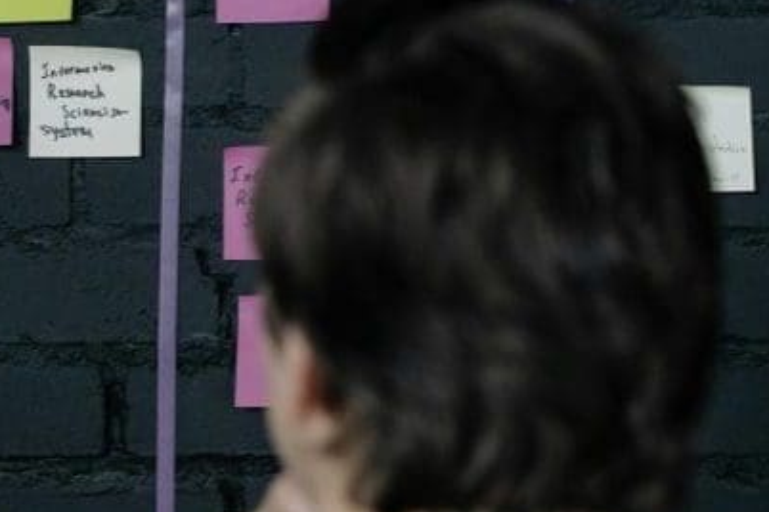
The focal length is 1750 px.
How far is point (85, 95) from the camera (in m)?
1.59
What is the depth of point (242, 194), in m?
1.59
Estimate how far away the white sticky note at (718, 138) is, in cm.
158.7
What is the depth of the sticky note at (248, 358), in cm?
158.4
